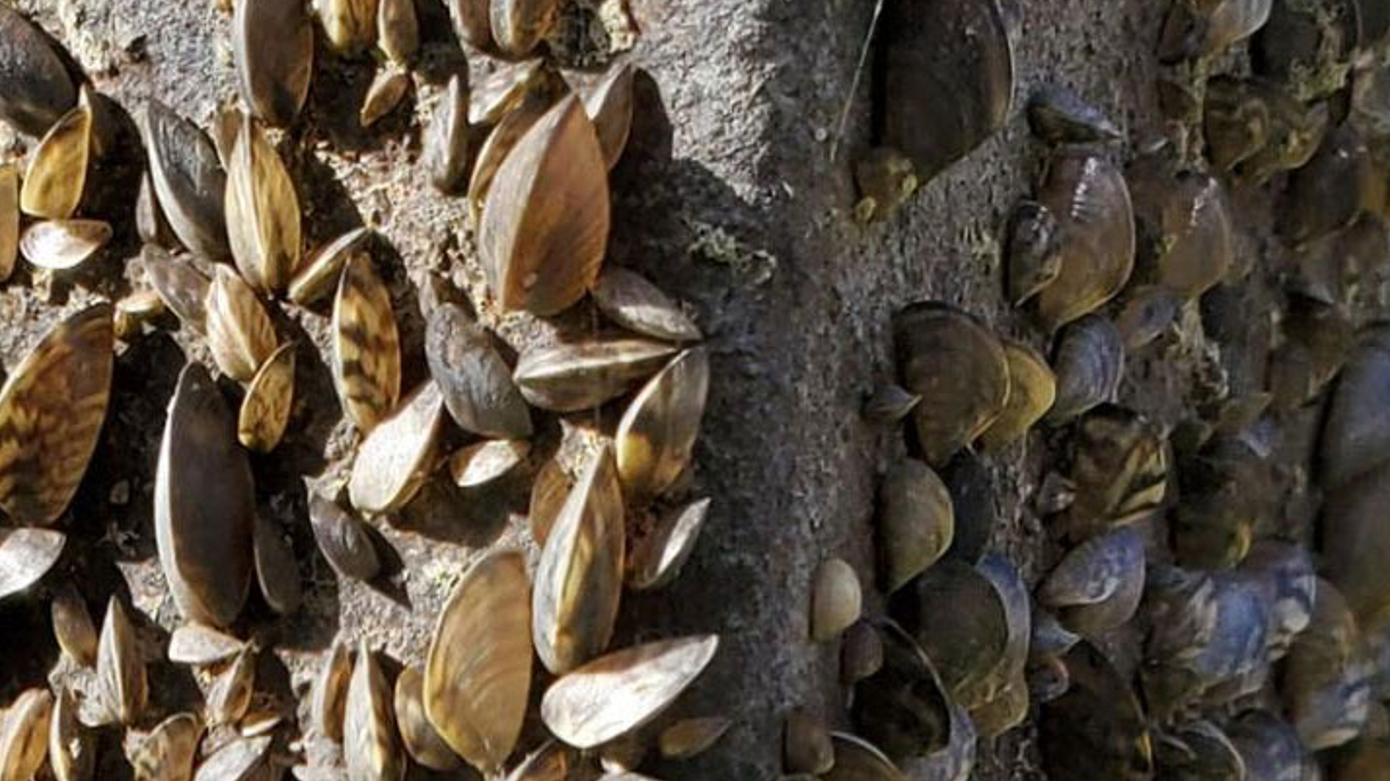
please estimate depth for the sunlit shell at x=47, y=419 Maybe 37.9 cm.
What's the as-the-crow-flies distance from the sunlit shell at x=47, y=419 to pixel x=503, y=88? The distance is about 5.4 cm.
Give me the range from the camera to pixel x=322, y=145. It's 36.8 cm away.
What's the camera depth reading for pixel x=503, y=88? I'd estimate 35.8 cm.
Estimate the distance from the camera to pixel x=215, y=372. Roughly 37.4 cm from the viewpoint.
What's the 3D distance pixel x=215, y=372 to pixel x=322, y=145? Just about 2.3 cm.
